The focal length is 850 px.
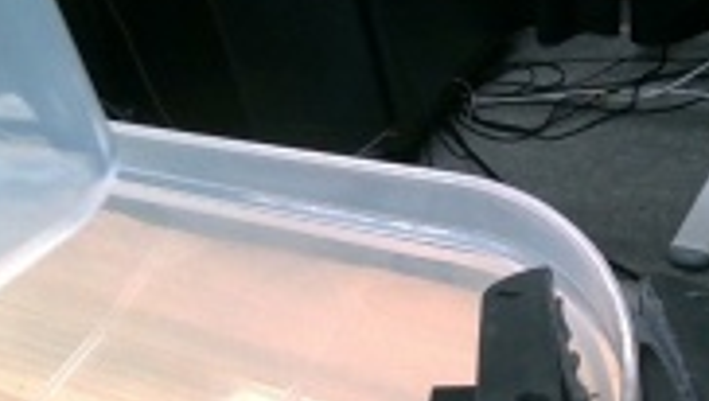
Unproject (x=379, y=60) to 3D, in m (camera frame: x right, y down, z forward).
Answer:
(0.049, -0.233, 1.467)

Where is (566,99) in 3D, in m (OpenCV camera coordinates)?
(0.451, -0.217, 1.781)

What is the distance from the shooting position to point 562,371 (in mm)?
82

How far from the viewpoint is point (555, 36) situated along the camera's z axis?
1.996 metres

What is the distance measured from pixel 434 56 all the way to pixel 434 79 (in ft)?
0.147

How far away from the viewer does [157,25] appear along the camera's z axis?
55.94 inches

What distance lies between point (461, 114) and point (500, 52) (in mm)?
249

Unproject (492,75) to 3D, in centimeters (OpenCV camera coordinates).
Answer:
(31.8, -28.3, 194.0)

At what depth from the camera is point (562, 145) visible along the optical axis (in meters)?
1.639

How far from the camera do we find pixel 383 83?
1493 millimetres

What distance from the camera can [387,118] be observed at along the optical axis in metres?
1.524

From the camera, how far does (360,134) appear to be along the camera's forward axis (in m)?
1.543

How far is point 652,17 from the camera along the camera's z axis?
1.864 metres

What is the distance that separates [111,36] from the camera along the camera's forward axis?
143.3 cm
